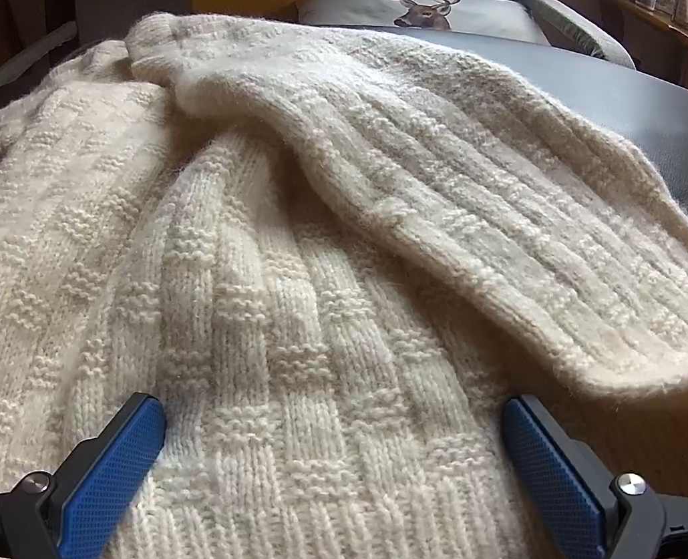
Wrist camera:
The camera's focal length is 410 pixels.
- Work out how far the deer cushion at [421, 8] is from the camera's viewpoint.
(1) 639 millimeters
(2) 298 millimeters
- 1
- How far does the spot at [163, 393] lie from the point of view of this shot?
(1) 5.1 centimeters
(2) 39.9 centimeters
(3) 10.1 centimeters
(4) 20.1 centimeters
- 3
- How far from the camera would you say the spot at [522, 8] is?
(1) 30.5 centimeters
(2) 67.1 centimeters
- 2
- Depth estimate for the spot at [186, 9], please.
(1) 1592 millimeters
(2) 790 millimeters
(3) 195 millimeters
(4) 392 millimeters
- 2
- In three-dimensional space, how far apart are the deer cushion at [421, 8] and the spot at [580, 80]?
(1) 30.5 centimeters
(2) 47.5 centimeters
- 2
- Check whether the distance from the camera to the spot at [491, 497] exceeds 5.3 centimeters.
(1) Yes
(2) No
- 1
